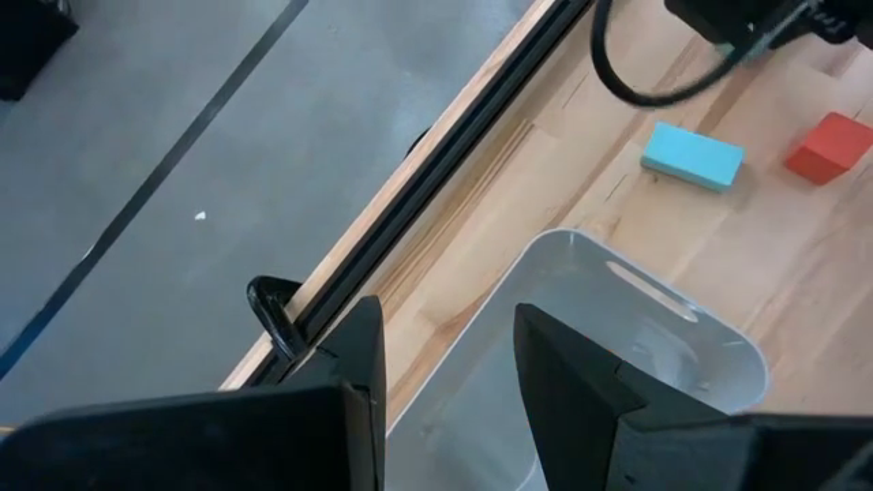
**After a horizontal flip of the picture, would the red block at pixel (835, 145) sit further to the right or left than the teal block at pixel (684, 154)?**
left

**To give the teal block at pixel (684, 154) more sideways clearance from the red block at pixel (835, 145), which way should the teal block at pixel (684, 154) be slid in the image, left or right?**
left

